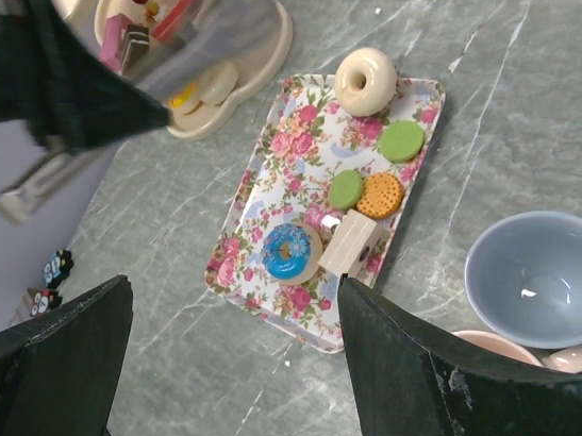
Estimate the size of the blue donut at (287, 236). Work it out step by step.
True size ~ 6.0 cm
Opposite edges: (286, 223), (286, 279)
Apparent size = 279 - 223 = 56 px
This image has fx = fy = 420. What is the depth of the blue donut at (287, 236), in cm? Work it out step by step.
Depth = focal length * true size / apparent size = 420 * 6.0 / 56 = 45.0 cm
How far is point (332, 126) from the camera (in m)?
0.495
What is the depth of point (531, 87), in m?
0.378
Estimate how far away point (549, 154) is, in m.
0.356
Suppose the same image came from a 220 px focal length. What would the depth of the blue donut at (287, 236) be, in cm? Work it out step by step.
Depth = focal length * true size / apparent size = 220 * 6.0 / 56 = 23.6 cm
